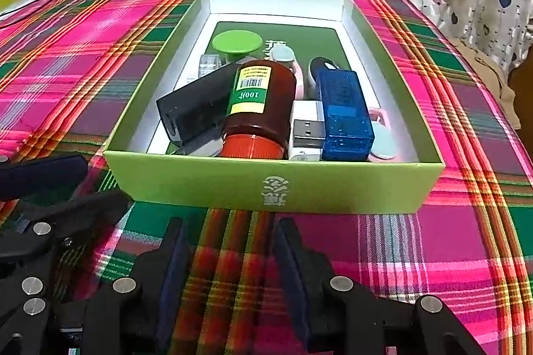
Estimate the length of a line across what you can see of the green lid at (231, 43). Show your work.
Physical span ~ 3.3 cm
Edges: (212, 46), (262, 40)
Apparent span = sqrt((262 - 212)**2 + (46 - 40)**2) = 50 px
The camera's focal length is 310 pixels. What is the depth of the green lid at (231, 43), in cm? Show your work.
Distance from the camera = focal length * physical span / apparent span = 310 * 3.3 / 50 = 20.5 cm
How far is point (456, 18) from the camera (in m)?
0.65
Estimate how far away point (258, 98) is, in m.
0.13
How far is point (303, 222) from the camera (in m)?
0.13
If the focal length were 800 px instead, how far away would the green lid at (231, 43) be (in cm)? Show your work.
Distance from the camera = focal length * physical span / apparent span = 800 * 3.3 / 50 = 52.8 cm
